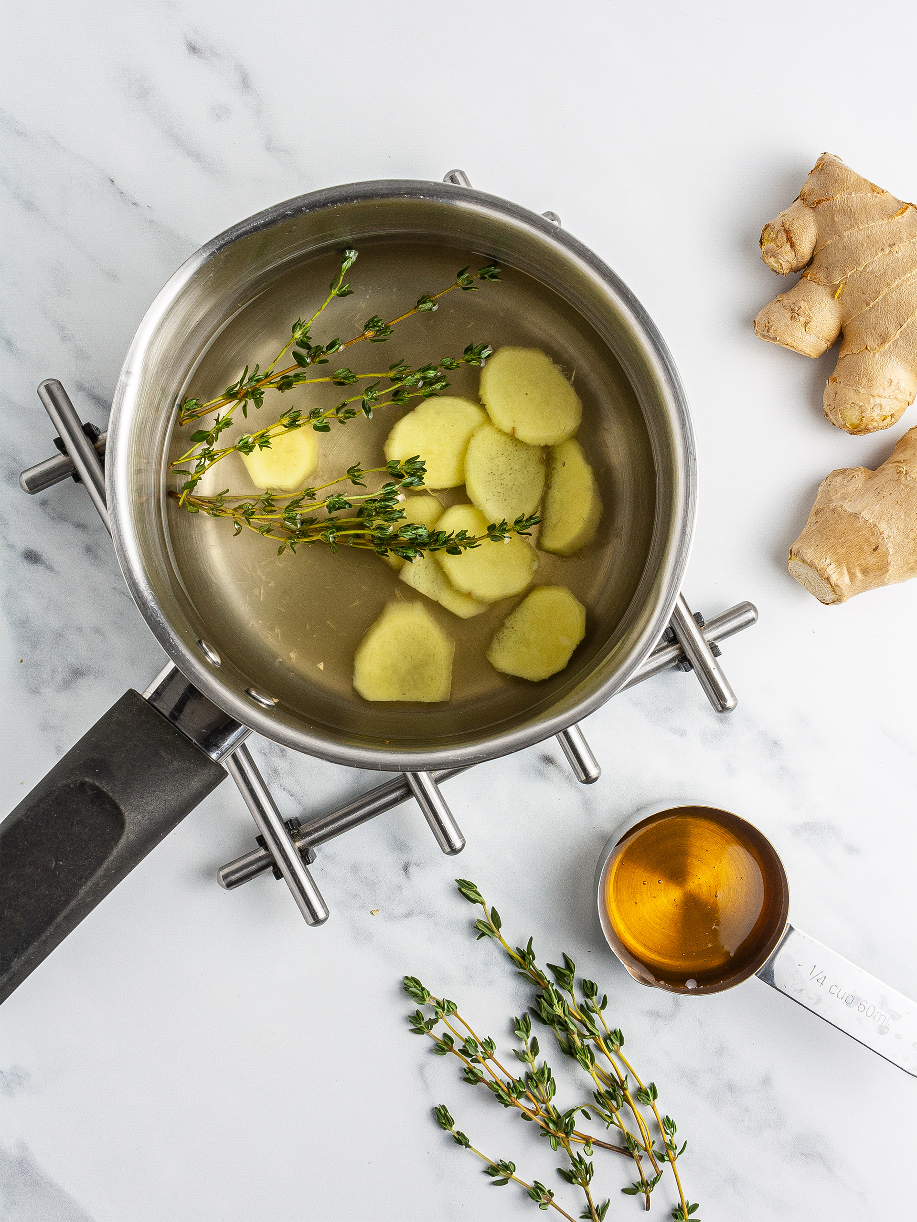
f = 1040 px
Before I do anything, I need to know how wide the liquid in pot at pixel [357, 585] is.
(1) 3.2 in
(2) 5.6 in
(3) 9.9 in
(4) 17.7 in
2
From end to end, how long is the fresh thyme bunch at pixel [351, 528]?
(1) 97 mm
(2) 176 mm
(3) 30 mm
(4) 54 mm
1
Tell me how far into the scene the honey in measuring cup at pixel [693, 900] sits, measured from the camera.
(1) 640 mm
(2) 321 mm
2
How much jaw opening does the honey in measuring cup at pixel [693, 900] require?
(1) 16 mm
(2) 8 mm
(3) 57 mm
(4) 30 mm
3
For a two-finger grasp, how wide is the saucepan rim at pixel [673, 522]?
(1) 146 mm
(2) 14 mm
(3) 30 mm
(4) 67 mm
1
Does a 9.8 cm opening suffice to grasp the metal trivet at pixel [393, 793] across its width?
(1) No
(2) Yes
1
